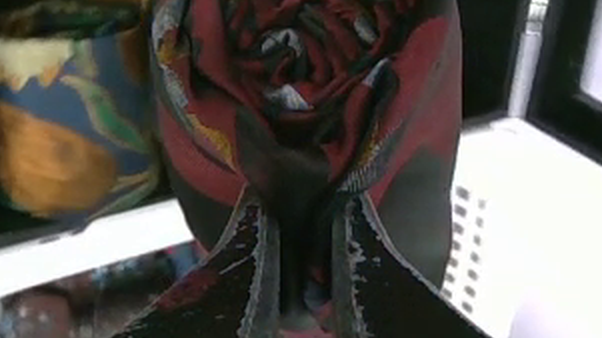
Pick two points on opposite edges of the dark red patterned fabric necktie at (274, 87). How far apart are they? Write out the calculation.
True size ≈ 5.5 cm
Endpoints: (157, 90), (459, 83)
Apparent size = sqrt((459 - 157)^2 + (90 - 83)^2) = 302 px
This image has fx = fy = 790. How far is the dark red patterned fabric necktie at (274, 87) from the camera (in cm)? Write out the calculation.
Depth = focal length * true size / apparent size = 790 * 5.5 / 302 = 14.4 cm
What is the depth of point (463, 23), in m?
0.375
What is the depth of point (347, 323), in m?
0.087
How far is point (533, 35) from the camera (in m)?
0.357
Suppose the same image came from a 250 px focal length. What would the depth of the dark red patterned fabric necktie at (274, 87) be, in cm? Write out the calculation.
Depth = focal length * true size / apparent size = 250 * 5.5 / 302 = 4.6 cm
